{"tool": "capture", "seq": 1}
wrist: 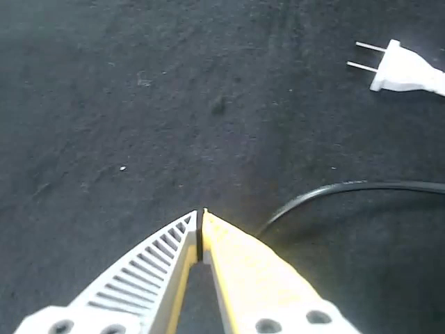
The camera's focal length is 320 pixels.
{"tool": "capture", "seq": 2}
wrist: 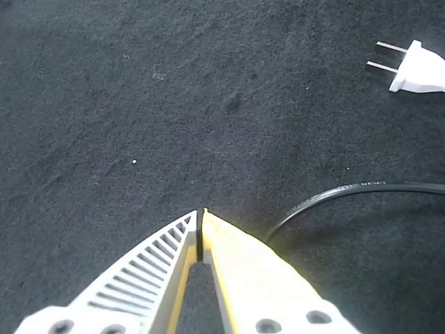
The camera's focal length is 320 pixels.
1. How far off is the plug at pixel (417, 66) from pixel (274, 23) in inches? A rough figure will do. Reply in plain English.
A straight line from pixel (274, 23) to the plug at pixel (417, 66) would be 3 inches long.
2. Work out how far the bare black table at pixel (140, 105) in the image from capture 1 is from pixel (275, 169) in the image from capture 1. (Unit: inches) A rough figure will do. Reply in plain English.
In the real scene, the bare black table at pixel (140, 105) in the image from capture 1 and pixel (275, 169) in the image from capture 1 are separated by 3 inches, point to point.
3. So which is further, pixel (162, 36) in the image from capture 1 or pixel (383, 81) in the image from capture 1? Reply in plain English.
Depth comparison of pixel (162, 36) in the image from capture 1 and pixel (383, 81) in the image from capture 1: the farther is pixel (162, 36) in the image from capture 1.
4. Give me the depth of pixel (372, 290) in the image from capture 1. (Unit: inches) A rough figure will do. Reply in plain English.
The z-distance from the camera to pixel (372, 290) in the image from capture 1 is 5 inches.
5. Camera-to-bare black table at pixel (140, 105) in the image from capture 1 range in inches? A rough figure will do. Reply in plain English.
The camera sees the bare black table at pixel (140, 105) in the image from capture 1 at a depth of 7 inches.
